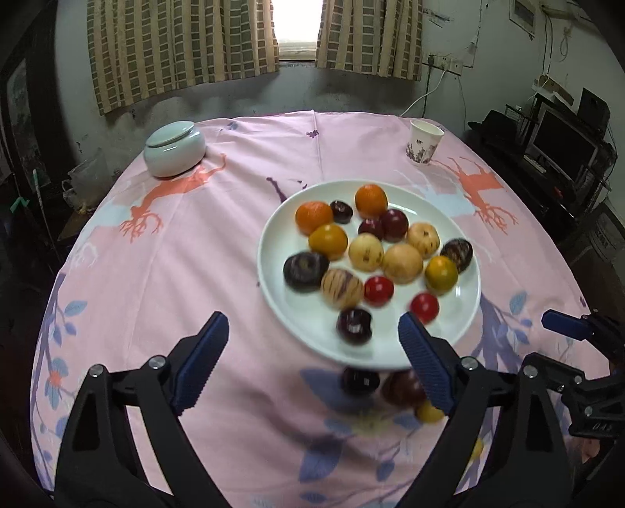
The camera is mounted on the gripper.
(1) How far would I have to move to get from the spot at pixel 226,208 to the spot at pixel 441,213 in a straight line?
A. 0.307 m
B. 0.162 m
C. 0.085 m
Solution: A
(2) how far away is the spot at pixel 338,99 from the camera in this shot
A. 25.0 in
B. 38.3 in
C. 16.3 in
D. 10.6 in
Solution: B
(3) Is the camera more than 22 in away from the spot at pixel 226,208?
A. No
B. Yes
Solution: A
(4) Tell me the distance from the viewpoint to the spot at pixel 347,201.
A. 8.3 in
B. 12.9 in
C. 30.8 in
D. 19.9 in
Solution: B
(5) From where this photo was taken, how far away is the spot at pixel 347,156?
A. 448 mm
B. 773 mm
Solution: A
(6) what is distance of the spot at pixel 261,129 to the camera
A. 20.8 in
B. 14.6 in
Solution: A
